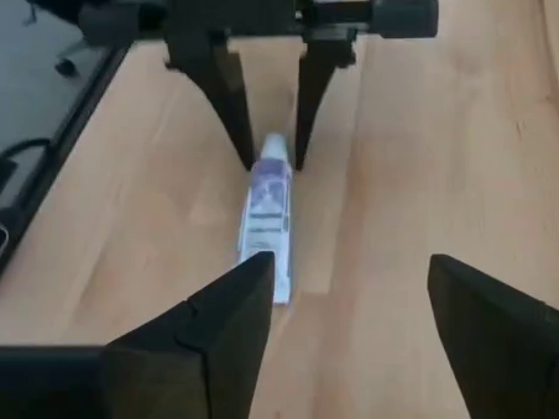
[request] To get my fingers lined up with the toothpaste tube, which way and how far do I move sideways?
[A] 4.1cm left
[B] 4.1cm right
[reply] A
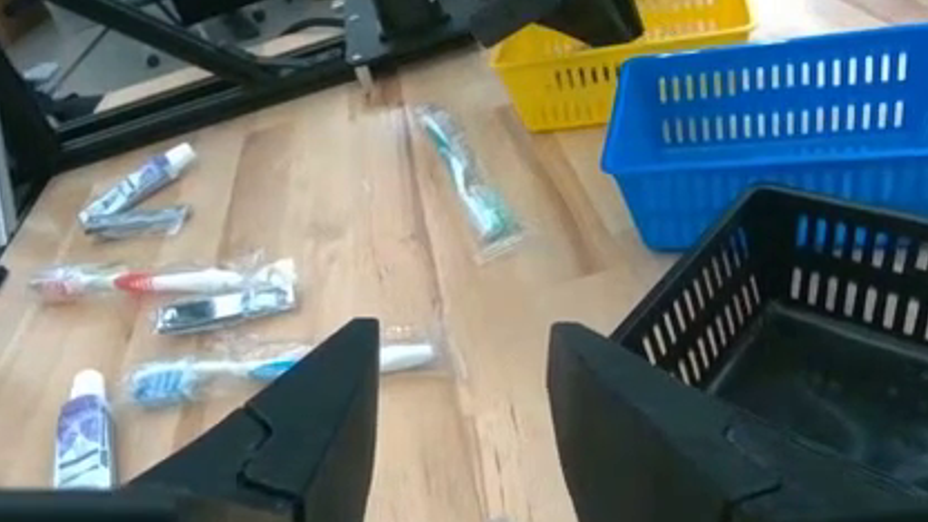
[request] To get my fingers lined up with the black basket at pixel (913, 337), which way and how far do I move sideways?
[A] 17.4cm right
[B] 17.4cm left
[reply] A
